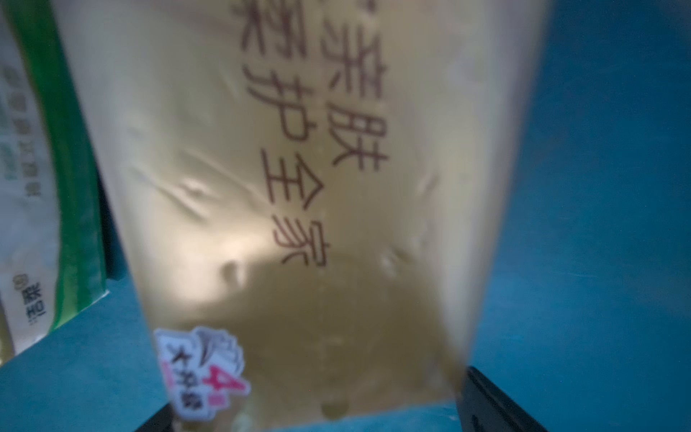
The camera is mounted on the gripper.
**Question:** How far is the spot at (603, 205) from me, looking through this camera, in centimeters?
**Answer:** Approximately 13.8 centimeters.

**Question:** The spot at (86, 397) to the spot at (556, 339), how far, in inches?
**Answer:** 12.4 inches

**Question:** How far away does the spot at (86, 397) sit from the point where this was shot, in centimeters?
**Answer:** I'd estimate 14.9 centimeters.

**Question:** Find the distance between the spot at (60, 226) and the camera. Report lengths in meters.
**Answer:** Roughly 0.089 meters.

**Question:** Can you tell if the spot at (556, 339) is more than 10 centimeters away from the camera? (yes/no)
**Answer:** yes

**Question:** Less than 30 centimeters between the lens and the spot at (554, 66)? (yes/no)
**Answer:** yes

